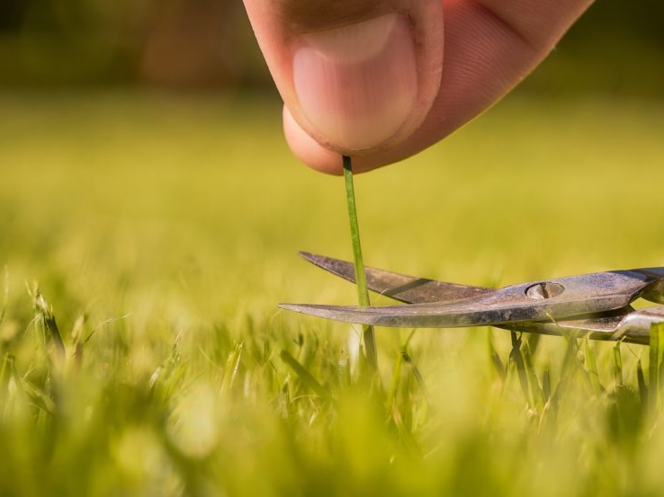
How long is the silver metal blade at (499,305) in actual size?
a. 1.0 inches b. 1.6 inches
b.
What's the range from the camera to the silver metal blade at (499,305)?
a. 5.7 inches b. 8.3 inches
a.
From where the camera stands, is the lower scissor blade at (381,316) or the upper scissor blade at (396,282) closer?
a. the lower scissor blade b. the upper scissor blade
a.
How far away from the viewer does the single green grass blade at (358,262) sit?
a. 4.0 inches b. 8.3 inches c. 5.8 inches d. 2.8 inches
c.
